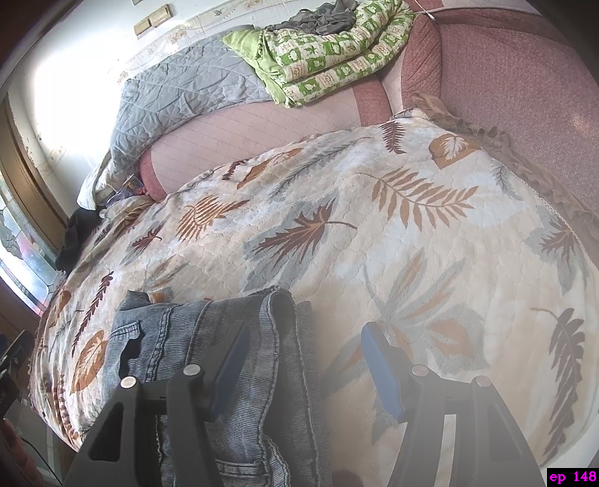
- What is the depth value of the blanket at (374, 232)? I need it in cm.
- 25.4 cm
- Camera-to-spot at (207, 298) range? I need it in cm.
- 26.5 cm
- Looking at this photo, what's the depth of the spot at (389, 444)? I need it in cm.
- 11.7 cm
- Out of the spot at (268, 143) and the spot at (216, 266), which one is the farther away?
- the spot at (268, 143)
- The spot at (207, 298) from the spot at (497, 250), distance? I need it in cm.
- 34.3 cm
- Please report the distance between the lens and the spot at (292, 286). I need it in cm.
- 23.9 cm
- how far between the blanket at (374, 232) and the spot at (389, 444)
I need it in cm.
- 21.3 cm
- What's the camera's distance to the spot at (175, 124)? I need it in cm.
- 50.5 cm
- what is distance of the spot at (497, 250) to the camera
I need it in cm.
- 18.4 cm
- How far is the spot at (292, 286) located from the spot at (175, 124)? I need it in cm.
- 62.6 cm
